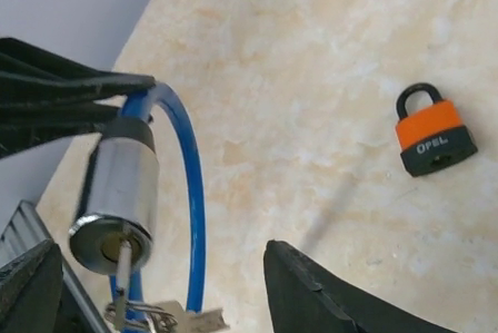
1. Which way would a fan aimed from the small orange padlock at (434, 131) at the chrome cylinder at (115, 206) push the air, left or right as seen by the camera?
left
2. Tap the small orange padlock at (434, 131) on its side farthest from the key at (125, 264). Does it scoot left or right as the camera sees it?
left
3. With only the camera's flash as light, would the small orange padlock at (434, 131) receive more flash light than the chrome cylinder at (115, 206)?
no
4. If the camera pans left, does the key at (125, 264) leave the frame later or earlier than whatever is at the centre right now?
later
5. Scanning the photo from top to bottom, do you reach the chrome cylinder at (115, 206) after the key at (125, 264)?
no
